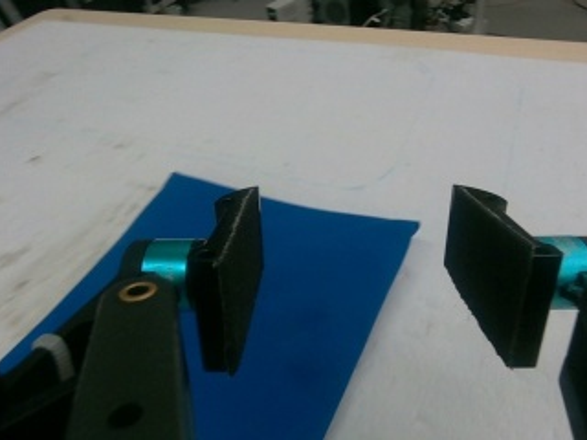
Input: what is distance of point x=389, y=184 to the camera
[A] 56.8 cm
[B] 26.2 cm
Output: B
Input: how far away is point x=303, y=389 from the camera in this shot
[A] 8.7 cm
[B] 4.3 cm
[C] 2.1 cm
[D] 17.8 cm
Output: D
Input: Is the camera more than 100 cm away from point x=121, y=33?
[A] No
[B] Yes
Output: A
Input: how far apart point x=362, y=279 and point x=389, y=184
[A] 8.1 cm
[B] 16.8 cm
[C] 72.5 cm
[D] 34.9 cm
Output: A
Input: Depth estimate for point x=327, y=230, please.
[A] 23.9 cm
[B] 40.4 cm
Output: A
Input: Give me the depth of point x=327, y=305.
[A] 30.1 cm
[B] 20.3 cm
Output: B
